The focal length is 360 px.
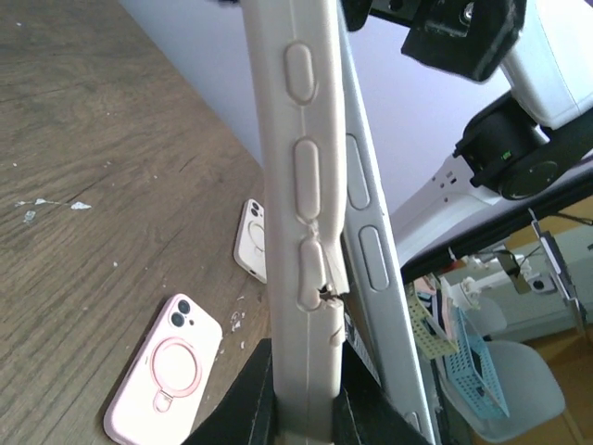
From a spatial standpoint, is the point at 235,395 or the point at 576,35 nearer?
the point at 235,395

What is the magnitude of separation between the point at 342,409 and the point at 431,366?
3.333 feet

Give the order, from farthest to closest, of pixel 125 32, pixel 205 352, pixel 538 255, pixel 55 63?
pixel 538 255 → pixel 125 32 → pixel 55 63 → pixel 205 352

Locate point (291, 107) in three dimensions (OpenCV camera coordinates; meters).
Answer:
(-0.001, -0.017, 0.053)

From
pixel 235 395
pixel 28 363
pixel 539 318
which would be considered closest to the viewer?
pixel 235 395

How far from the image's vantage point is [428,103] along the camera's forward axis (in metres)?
0.718

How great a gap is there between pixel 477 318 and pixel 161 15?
163.9cm

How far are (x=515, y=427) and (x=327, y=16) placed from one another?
1315mm

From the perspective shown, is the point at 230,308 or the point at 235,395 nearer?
the point at 235,395

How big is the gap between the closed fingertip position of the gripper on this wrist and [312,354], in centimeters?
3.4

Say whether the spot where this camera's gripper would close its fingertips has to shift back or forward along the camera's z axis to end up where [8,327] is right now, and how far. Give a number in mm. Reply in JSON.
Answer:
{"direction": "forward", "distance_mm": 173}

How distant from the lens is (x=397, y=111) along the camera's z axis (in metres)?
0.734

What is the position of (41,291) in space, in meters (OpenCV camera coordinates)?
(-0.215, 0.055, 0.298)

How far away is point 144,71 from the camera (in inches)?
23.30

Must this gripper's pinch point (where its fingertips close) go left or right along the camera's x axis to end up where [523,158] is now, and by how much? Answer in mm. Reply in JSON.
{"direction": "right", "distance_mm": 221}

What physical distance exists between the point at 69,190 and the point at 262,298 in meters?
0.286

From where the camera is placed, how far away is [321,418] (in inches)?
2.67

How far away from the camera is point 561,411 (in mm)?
1027

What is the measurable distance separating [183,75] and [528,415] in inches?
50.68

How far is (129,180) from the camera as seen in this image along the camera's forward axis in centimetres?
44.3

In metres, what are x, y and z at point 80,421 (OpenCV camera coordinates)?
(-0.168, 0.149, 0.273)

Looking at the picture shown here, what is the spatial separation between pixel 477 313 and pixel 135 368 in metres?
1.663

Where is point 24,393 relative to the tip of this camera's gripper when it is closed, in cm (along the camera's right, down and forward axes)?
(-19.6, 8.4, 16.0)

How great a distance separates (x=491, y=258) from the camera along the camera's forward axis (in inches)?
32.93

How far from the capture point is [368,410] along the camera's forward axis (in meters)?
0.060

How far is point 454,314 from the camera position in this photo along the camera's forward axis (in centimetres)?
114.8

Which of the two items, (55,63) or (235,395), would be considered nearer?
(235,395)
